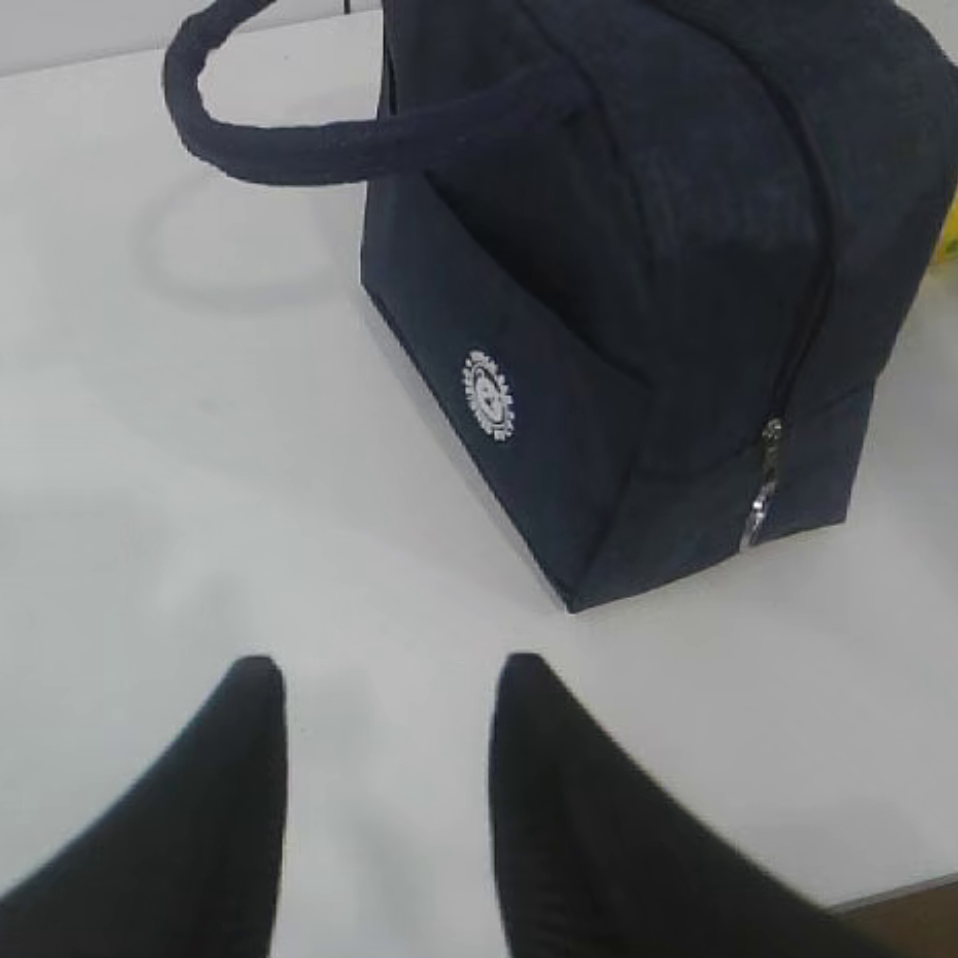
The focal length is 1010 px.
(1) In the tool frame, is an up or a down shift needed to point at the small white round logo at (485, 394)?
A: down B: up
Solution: A
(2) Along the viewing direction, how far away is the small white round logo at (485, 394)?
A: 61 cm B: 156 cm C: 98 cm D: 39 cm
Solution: D
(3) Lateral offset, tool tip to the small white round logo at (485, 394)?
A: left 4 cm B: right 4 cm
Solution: B
